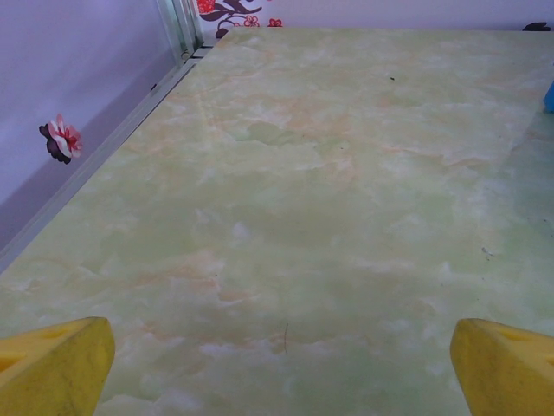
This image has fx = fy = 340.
[request] How long would a straight line from the spot at pixel 17,55 to the spot at pixel 440,215 be in cm? Reply in plain English.
[reply] The segment joining the spot at pixel 17,55 and the spot at pixel 440,215 has a length of 33.3 cm.
[request] Please report the distance between the lens and the spot at pixel 208,295. Use cm. Reply in plain English.
[reply] The spot at pixel 208,295 has a depth from the camera of 18.0 cm.
[request] Can you tell if the spot at pixel 17,55 is more than 20 cm away from the camera? True or false?
[reply] True.
[request] Which sits closer to the camera, the spot at pixel 431,115 or the spot at pixel 440,215, in this frame? Reply in plain English.
[reply] Measured from the camera, the closer of the spot at pixel 431,115 and the spot at pixel 440,215 is the spot at pixel 440,215.
